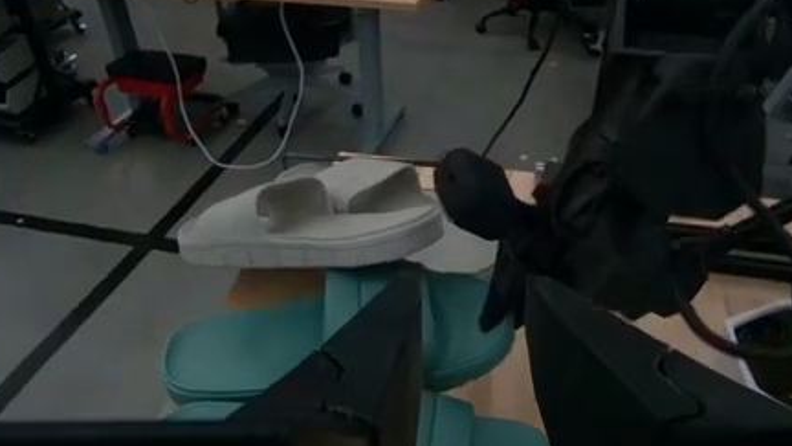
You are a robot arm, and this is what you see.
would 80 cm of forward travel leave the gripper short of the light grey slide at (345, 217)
No
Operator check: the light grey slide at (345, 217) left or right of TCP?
Left
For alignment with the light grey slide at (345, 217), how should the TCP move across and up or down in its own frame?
Left by 7.5 cm and down by 12.6 cm
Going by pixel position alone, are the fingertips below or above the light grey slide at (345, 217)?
Below
